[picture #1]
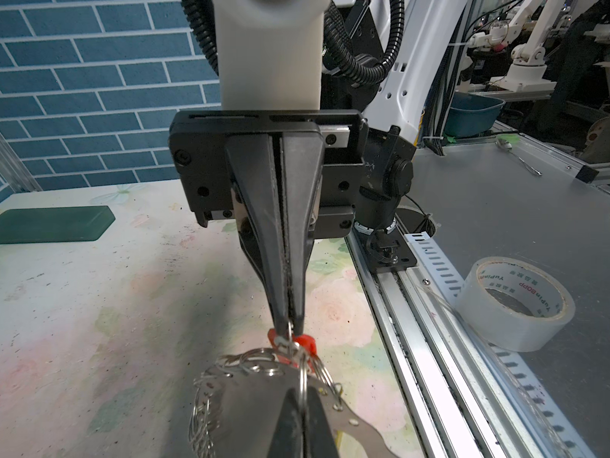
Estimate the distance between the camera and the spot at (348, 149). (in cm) 13.5 centimeters
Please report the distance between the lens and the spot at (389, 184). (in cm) 33.8 centimeters
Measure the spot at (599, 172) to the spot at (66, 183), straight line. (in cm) 118.2 centimeters
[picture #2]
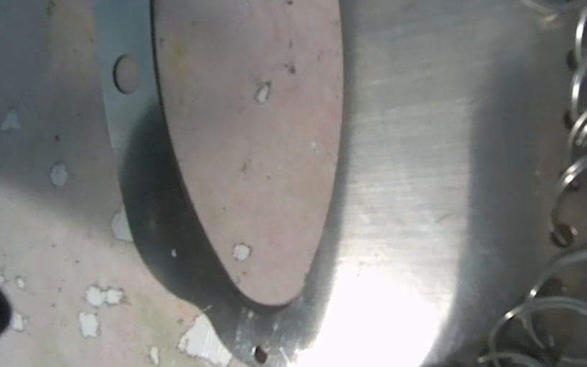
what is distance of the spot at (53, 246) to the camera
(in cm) 15.5 centimeters
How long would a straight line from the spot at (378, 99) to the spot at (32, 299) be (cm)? 12.2 centimeters
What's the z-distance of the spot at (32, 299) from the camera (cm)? 16.1 centimeters
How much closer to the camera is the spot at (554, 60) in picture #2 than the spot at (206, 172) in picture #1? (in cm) 3.2 centimeters
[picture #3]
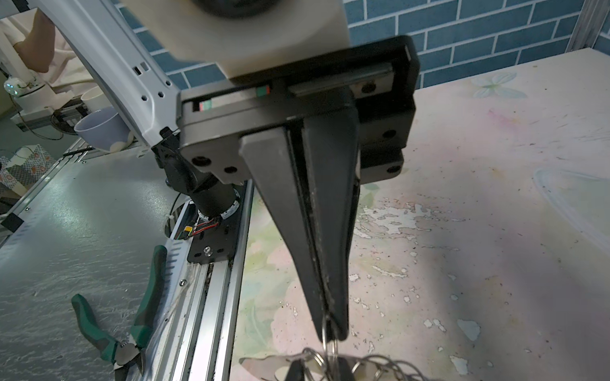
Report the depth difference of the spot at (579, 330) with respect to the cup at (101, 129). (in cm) -45.7 centimeters
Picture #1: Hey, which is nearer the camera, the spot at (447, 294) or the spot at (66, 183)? the spot at (447, 294)
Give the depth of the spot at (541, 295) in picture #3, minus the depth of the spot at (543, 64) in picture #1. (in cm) -71.7 centimeters
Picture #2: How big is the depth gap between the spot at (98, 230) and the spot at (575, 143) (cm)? 6.1 centimeters
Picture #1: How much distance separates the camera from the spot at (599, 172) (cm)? 52.7 centimeters
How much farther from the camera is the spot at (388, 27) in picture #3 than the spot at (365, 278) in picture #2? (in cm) 48.4 centimeters
